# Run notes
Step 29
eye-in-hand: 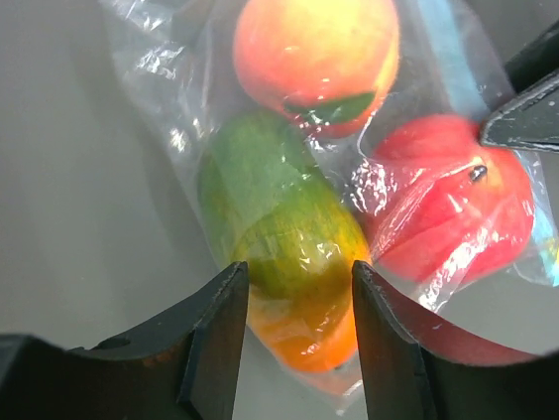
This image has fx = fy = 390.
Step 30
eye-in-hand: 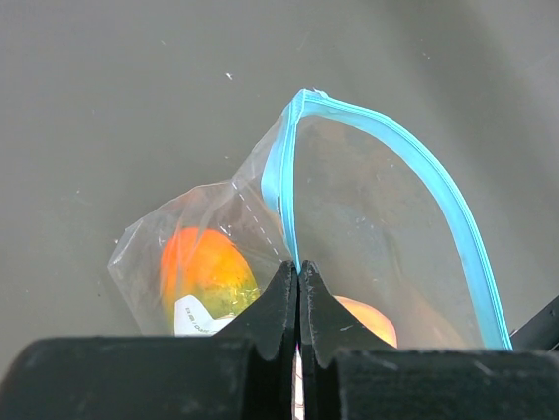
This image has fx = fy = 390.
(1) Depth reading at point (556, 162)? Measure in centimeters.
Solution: 34.7 cm.
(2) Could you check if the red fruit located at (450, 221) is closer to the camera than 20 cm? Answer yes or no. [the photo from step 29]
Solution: Yes.
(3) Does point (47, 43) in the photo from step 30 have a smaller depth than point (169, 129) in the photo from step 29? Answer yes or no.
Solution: No.
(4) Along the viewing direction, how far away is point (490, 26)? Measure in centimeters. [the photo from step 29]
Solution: 25.1 cm.
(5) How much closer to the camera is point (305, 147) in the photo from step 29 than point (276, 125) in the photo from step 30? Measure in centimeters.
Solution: 14.9 cm.
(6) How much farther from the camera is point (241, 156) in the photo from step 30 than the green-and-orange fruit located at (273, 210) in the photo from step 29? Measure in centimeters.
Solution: 15.7 cm.
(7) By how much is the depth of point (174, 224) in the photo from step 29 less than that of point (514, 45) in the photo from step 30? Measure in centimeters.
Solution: 17.3 cm.
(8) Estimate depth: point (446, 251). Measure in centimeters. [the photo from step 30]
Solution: 30.6 cm.
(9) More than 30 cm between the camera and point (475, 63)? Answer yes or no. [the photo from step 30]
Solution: Yes.
